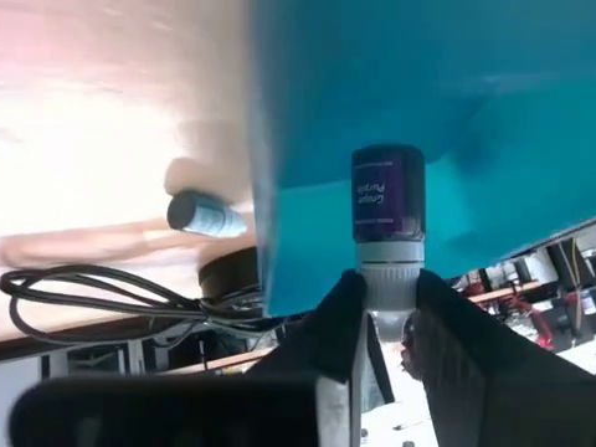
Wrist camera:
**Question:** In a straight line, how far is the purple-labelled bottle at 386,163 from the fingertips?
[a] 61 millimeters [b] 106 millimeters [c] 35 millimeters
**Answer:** [c]

